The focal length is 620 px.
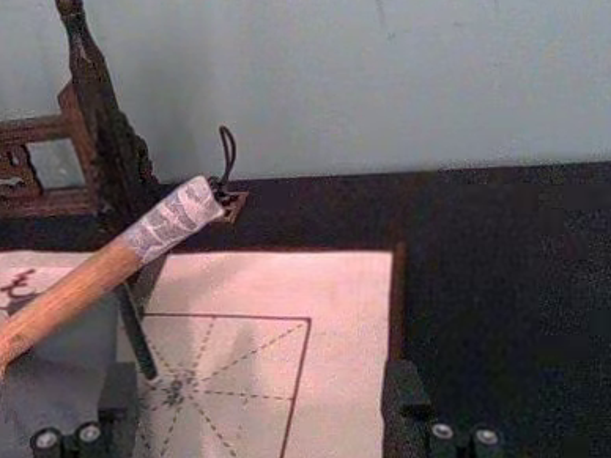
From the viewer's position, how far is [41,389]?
0.687ft

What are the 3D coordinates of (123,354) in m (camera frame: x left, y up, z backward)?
(0.074, -0.051, -0.250)

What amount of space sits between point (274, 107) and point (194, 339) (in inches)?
6.78

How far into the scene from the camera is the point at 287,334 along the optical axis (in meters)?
0.305

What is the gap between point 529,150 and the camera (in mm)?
404

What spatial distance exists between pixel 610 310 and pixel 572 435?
7.2cm

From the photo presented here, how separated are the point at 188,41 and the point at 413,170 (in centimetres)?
17.2

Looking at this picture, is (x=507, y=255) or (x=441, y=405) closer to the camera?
(x=441, y=405)

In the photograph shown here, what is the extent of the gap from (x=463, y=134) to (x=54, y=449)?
33.2cm

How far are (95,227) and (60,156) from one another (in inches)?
3.27

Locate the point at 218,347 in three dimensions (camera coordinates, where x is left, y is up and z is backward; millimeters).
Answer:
(43, -57, -305)

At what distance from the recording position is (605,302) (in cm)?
30.2

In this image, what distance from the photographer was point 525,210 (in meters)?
0.367

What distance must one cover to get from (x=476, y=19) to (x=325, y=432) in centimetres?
24.4

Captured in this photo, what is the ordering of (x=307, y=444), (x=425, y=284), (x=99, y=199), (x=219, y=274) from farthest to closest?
(x=219, y=274), (x=425, y=284), (x=99, y=199), (x=307, y=444)

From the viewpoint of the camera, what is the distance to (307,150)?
42.6 cm

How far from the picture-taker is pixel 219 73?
1.314ft

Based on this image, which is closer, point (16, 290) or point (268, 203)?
point (16, 290)

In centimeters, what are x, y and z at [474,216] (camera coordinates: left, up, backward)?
(-9.6, 0.8, -36.7)

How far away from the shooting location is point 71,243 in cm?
39.2

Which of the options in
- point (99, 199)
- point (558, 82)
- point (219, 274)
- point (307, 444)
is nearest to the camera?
point (307, 444)

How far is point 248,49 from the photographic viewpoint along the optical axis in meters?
0.388

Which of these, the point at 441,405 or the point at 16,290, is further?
the point at 16,290
